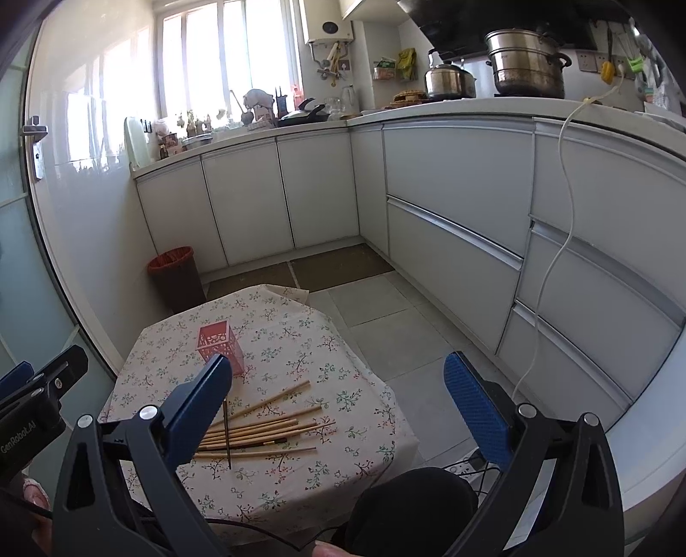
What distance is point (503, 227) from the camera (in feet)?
1.822

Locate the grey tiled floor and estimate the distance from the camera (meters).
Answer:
(386, 325), 1.018 meters

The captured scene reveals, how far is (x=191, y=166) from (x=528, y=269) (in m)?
1.469

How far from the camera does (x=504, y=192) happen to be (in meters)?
0.513

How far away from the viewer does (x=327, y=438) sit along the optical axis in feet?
1.279

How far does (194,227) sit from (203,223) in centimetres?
5.9

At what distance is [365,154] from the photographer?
3.966 ft

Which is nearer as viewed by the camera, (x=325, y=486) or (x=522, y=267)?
(x=325, y=486)

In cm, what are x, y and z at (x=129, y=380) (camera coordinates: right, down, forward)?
(-56.2, 26.1, 50.6)

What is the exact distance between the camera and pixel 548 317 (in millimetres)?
465

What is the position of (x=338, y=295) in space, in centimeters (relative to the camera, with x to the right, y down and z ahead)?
(0.0, 5.7, 123.1)

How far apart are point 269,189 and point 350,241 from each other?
0.598 metres

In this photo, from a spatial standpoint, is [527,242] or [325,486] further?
[527,242]

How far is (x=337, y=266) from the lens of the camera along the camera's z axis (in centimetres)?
147.7

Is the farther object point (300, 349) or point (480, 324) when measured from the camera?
point (480, 324)

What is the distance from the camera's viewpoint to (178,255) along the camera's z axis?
1245 millimetres

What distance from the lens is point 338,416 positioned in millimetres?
426

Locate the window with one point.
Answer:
(223, 56)

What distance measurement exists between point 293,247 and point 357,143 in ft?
2.289
